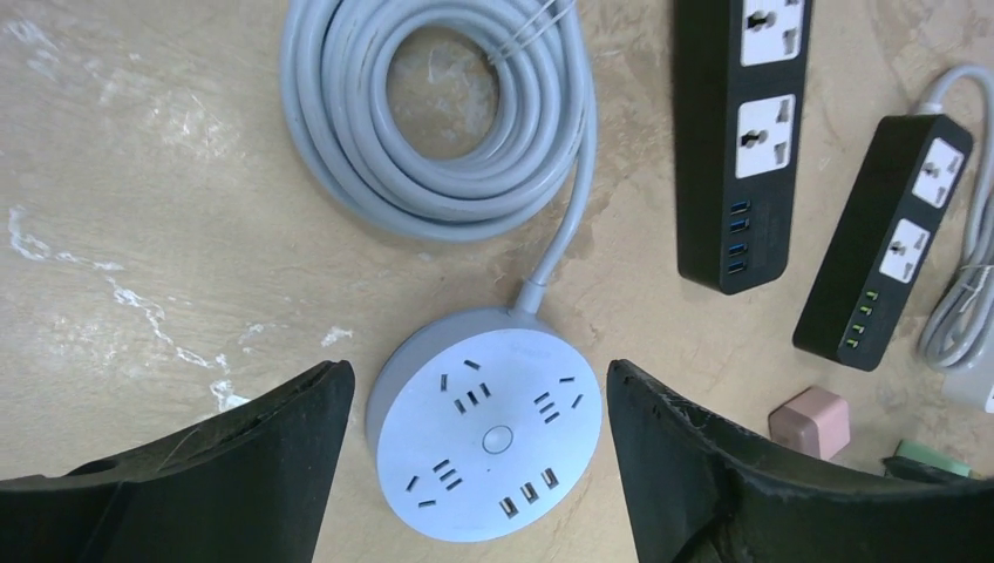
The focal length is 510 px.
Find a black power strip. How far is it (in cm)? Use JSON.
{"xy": [919, 151], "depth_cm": 29.0}
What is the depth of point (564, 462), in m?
0.244
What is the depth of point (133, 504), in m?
0.061
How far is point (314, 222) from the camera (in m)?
0.203
